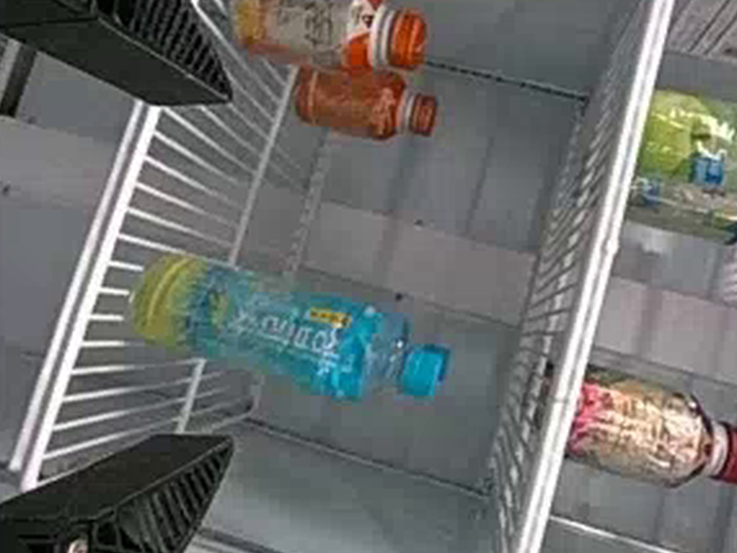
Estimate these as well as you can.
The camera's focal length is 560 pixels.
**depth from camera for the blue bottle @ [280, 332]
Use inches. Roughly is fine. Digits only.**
14

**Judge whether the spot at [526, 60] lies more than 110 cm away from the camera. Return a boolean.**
false

